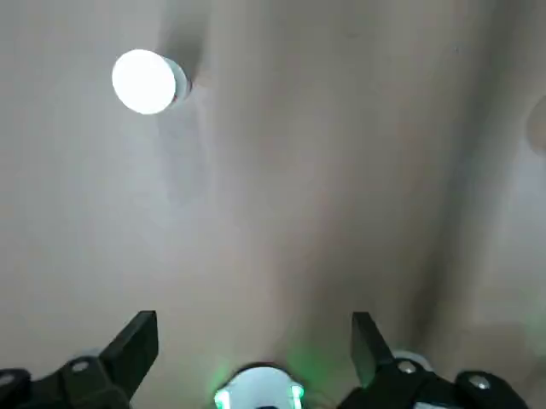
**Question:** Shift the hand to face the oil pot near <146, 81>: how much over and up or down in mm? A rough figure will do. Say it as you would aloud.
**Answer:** one hundred twenty millimetres left, then one hundred fifty-three millimetres up

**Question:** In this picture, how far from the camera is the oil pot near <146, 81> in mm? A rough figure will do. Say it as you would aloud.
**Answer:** three hundred twenty-one millimetres

